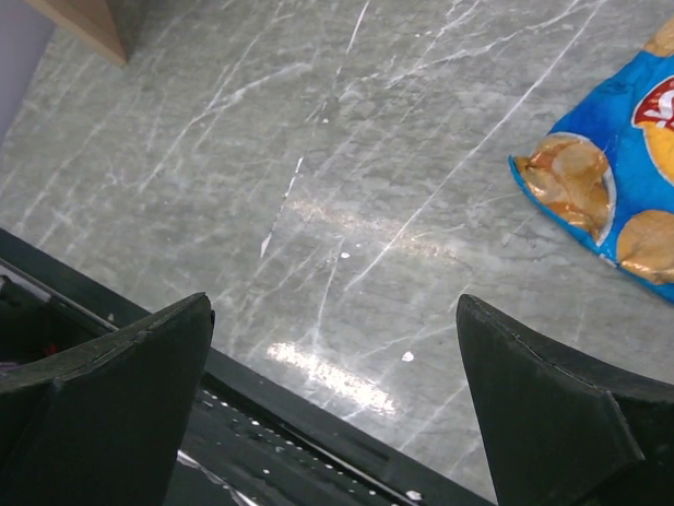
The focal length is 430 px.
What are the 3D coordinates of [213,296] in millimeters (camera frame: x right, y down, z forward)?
(-127, 45, 446)

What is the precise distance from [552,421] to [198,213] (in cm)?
44.8

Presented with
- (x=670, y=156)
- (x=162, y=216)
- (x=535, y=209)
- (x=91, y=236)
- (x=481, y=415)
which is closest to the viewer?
(x=481, y=415)

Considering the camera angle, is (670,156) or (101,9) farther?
(101,9)

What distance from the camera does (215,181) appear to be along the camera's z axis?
475 millimetres

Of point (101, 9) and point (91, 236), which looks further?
point (101, 9)

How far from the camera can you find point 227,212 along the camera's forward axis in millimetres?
460

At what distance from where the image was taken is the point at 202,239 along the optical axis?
0.465 meters

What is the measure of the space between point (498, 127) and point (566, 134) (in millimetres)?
67

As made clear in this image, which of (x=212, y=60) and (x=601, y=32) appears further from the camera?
(x=212, y=60)

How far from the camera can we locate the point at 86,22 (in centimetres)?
53.4

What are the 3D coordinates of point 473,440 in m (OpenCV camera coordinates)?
(0.105, 0.145, 0.326)

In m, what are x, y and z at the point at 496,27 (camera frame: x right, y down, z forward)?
(0.146, -0.207, 0.387)

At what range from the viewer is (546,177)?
31.7 centimetres

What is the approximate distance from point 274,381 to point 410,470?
14.1cm

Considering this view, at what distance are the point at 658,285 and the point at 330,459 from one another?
0.935 ft

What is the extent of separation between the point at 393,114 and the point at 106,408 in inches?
14.75

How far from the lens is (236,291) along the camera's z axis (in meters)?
0.436

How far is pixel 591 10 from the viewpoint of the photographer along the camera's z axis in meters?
0.357

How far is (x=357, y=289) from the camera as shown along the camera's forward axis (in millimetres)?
387

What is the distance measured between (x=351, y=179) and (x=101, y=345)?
0.334 metres

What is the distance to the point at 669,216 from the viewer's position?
0.945 feet

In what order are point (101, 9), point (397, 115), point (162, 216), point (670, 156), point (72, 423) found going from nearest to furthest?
1. point (72, 423)
2. point (670, 156)
3. point (397, 115)
4. point (162, 216)
5. point (101, 9)
